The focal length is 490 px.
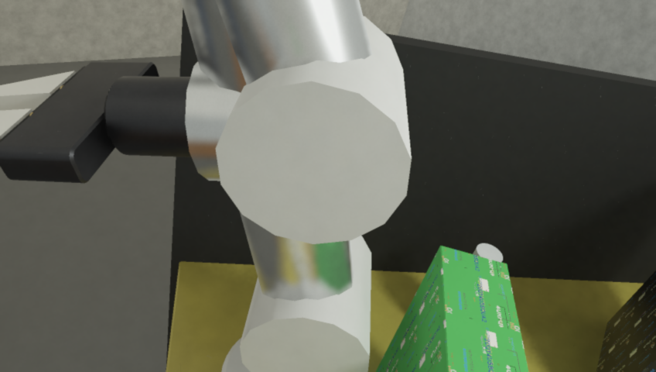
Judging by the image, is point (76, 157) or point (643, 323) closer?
point (76, 157)

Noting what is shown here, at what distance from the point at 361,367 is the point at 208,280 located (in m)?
0.287

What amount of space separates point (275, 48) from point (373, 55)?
0.062m

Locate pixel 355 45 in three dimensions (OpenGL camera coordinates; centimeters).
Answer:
(1.4, 7.2, -25.3)

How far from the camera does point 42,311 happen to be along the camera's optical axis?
153.4 cm

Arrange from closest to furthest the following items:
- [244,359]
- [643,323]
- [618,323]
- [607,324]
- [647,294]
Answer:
[244,359]
[643,323]
[647,294]
[618,323]
[607,324]

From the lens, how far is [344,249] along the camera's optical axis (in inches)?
14.23

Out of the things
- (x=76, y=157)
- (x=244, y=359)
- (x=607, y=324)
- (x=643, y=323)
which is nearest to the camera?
(x=76, y=157)

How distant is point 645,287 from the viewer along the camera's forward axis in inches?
25.23

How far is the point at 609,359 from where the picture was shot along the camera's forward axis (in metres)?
0.614

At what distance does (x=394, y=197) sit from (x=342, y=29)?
0.090 m

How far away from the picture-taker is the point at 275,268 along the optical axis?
1.141 feet

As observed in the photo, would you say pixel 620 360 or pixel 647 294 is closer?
pixel 620 360

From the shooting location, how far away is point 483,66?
503mm

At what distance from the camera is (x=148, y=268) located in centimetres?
175.4

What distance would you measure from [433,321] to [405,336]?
0.079m

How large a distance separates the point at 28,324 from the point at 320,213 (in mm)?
1574

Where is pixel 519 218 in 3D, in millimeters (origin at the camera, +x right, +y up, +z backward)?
(256, -43, -658)

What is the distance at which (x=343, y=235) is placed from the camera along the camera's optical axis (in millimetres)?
279

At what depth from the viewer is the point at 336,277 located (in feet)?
1.188

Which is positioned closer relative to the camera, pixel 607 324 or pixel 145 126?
pixel 145 126

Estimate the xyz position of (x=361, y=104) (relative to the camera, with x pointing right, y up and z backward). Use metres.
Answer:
(0.016, 0.038, -0.228)

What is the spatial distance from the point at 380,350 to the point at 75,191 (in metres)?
1.760
